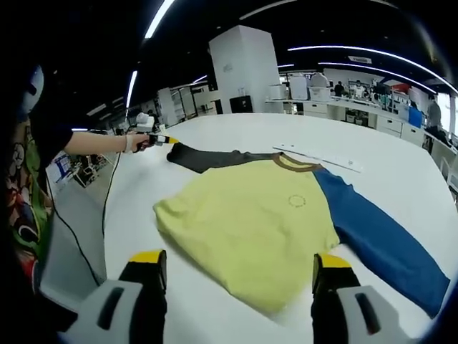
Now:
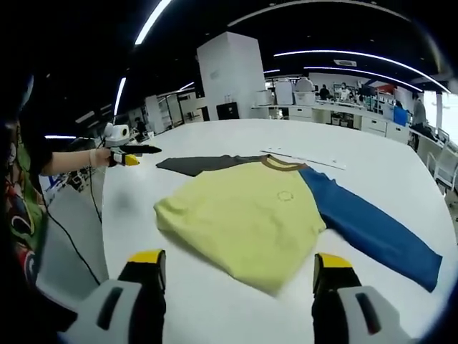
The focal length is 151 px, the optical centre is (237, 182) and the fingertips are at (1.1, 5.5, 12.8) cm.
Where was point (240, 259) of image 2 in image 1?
[239, 272]
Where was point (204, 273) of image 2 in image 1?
[199, 284]
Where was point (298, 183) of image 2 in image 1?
[311, 186]
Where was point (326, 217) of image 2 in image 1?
[340, 229]
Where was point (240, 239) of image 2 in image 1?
[242, 250]
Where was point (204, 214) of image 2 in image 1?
[206, 217]
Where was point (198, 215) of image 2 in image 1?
[199, 218]
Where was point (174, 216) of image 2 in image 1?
[173, 218]
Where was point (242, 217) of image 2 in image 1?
[246, 224]
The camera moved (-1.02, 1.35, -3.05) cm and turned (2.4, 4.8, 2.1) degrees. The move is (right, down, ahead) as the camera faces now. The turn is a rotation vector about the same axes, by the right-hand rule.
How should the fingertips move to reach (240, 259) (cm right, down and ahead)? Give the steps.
Match in image 1: (239, 272)
Lens distortion: too large to triangulate
Estimated depth ≈ 19.2 cm
Right of the camera ≈ 0.4 cm
Down from the camera ≈ 10.7 cm
Offset = (right, down, depth) - fingertips = (0.4, 10.7, 19.2) - (1.1, 5.5, 12.8) = (-0.7, 5.2, 6.4) cm
Between the fingers? no
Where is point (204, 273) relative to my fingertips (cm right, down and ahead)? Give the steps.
Match in image 1: (199, 284)
Lens distortion: too large to triangulate
Estimated depth ≈ 18.4 cm
Right of the camera ≈ -4.7 cm
Down from the camera ≈ 12.9 cm
Offset = (right, down, depth) - fingertips = (-4.7, 12.9, 18.4) - (1.1, 5.5, 12.8) = (-5.8, 7.4, 5.6) cm
Between the fingers? no
